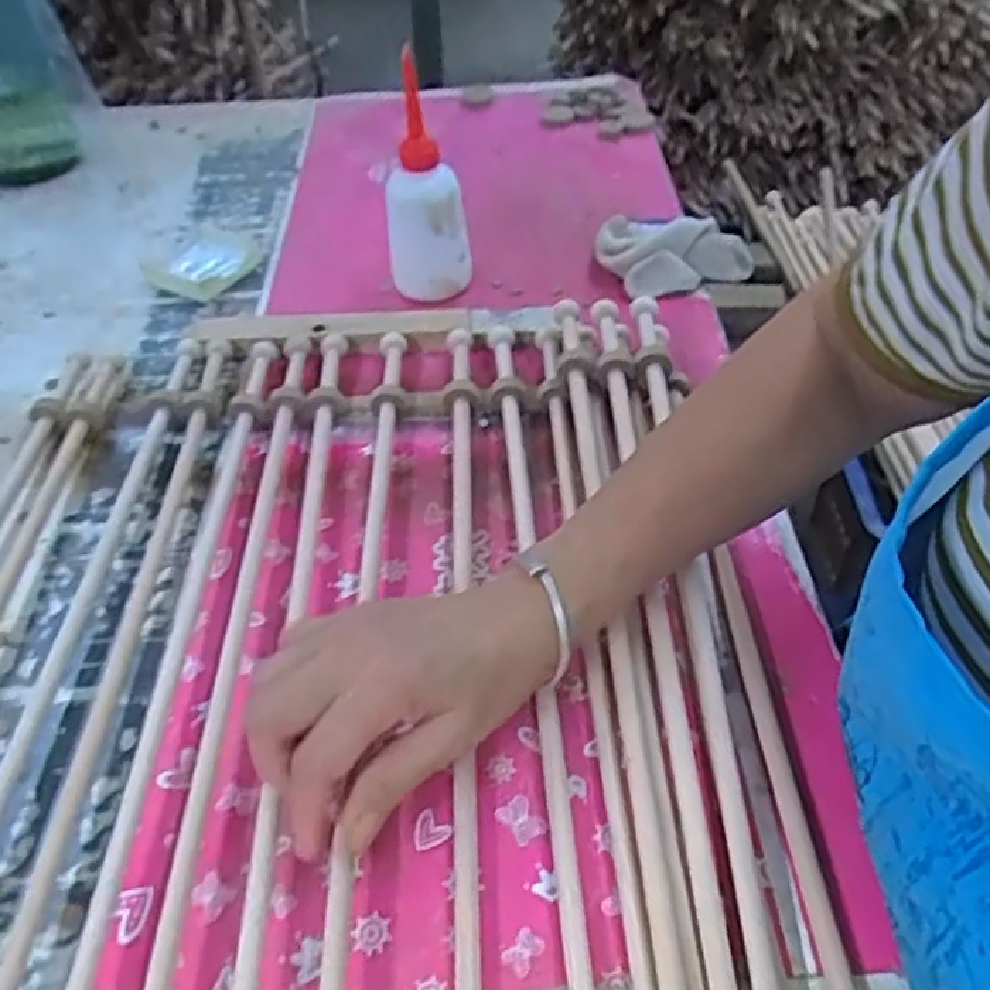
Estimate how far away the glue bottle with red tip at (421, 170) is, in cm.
66.7
